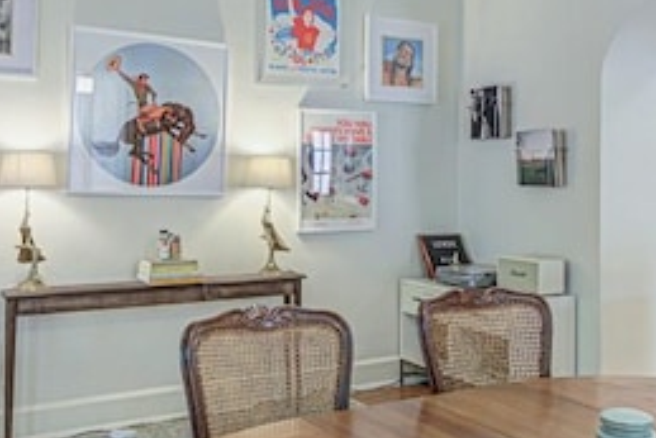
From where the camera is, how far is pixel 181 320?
420 centimetres

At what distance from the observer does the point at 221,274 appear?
4.23m

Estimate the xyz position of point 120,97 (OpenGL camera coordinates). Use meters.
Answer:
(-1.01, 0.60, -3.96)

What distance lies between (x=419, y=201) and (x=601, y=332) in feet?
4.60

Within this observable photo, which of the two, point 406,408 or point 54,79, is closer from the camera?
point 406,408

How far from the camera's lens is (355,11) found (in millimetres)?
4582

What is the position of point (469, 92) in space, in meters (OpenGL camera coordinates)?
(0.88, 0.78, -4.81)

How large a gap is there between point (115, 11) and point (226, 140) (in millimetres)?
840

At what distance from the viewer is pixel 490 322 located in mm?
2175

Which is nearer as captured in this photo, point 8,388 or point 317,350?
point 317,350

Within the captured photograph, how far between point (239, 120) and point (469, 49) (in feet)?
5.06

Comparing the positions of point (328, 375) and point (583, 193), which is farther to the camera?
point (583, 193)

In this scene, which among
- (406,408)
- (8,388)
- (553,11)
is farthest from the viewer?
(553,11)

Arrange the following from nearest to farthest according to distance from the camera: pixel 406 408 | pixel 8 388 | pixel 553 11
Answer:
pixel 406 408 → pixel 8 388 → pixel 553 11

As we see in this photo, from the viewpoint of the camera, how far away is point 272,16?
4.32m

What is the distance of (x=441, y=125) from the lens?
491 cm

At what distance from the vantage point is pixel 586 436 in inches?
64.4

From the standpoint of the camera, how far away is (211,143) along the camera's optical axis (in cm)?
418

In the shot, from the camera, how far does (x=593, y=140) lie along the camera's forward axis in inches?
155

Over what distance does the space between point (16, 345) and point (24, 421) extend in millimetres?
365

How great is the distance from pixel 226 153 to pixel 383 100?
1.03m

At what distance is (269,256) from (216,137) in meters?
0.69

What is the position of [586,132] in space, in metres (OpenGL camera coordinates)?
(1.33, 0.44, -3.97)
